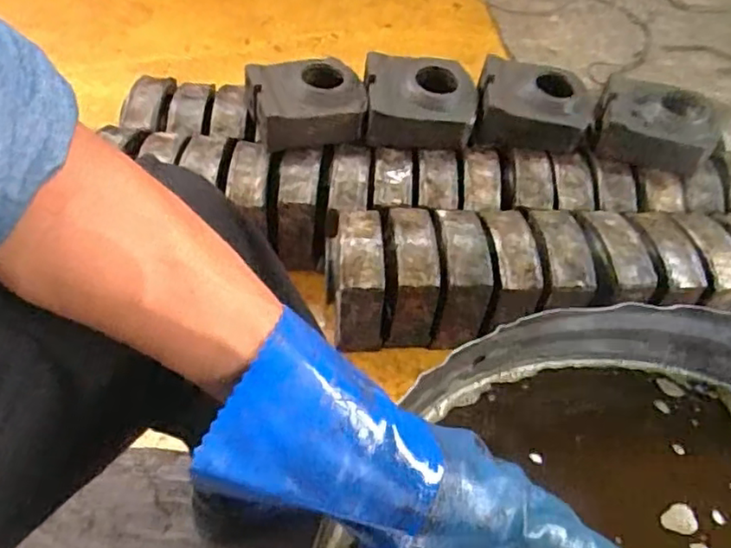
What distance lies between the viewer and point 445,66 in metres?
1.106

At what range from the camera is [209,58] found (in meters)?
1.671

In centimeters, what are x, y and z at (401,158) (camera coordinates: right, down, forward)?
(6.3, -19.9, 106.9)

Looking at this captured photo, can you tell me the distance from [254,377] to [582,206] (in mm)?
845

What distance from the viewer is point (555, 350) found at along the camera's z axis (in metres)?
0.589

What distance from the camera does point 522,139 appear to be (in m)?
1.111

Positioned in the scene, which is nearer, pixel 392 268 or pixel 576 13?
pixel 392 268

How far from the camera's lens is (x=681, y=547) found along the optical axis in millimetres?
503

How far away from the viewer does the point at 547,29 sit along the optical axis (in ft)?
6.091

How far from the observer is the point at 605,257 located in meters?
0.951

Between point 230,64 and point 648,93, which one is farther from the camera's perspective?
point 230,64

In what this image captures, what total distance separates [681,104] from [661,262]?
306mm

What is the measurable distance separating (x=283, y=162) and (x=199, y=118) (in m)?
0.249

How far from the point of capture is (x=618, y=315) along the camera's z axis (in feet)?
1.805

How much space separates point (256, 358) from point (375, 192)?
73.4 cm

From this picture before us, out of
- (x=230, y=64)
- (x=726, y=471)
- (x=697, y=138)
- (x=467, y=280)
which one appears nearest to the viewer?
(x=726, y=471)

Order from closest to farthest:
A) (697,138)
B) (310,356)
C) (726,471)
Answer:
(310,356)
(726,471)
(697,138)

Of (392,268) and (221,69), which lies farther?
(221,69)

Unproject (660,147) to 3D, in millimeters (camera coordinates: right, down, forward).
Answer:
(506, -217, 1063)

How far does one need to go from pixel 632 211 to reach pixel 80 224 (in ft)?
3.150

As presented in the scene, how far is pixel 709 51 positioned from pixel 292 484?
2113mm

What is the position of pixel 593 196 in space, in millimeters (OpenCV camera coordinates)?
(393, -134, 1071)

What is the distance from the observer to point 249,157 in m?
1.044
